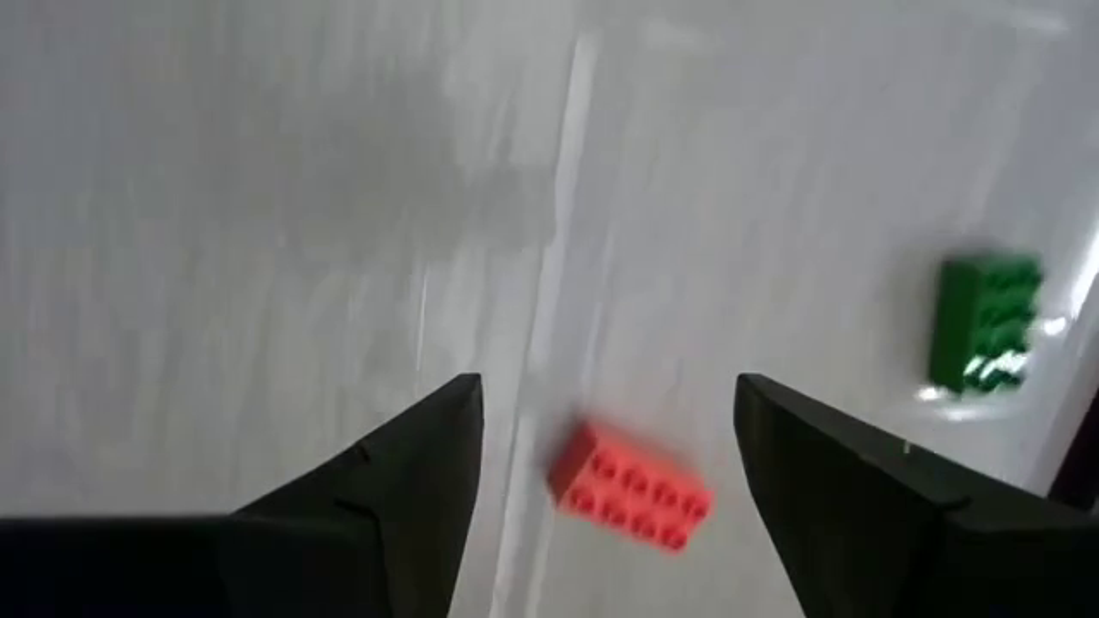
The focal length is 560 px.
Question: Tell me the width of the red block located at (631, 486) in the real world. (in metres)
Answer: about 0.040 m

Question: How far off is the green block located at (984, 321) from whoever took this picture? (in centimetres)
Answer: about 24.2 cm

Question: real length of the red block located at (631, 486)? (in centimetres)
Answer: about 7.0 cm

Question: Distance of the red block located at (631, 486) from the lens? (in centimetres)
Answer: about 22.5 cm

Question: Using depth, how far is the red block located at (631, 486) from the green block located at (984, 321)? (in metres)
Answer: about 0.172 m

